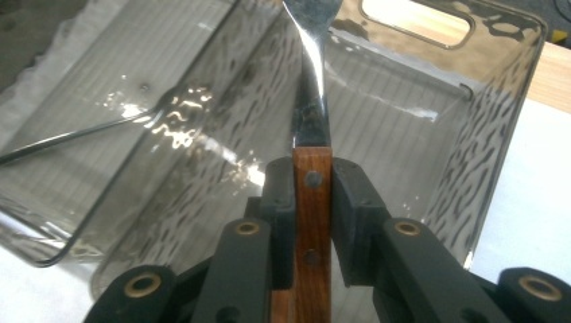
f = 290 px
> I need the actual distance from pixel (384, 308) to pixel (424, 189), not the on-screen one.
18.1 centimetres
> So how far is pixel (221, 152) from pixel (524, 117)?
25.0 centimetres
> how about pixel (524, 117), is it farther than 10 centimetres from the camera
yes
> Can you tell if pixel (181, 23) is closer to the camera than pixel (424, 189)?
no
